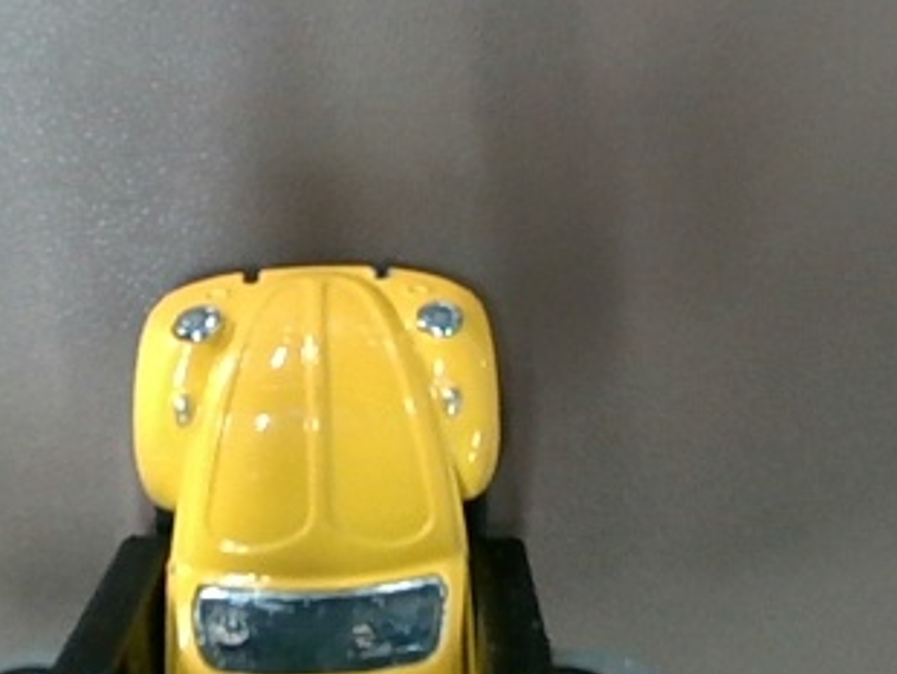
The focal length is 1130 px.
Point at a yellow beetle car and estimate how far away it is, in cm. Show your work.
Location: (313, 403)
Opposite edges: (172, 559), (464, 559)
Size in pixels = 464 - 172 = 292 px
Actual size ≈ 3.3 cm
Distance from the camera = focal length · actual size / size in pixels = 1130 · 3.3 / 292 = 12.8 cm
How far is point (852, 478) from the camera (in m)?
0.164
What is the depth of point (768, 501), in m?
0.163
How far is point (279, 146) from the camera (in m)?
0.153
